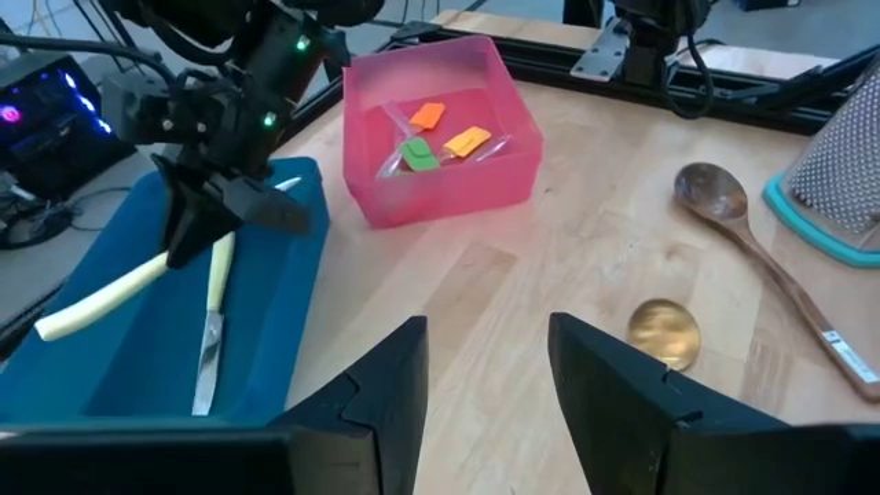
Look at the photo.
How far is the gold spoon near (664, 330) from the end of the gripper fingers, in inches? 9.8
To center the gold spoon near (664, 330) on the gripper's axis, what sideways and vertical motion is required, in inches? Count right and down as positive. (5.7, 4.0)
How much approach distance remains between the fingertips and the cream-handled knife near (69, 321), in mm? 171
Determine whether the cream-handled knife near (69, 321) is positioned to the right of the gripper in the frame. no
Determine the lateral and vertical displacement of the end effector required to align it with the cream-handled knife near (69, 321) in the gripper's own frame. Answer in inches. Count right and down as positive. (-10.6, 3.6)
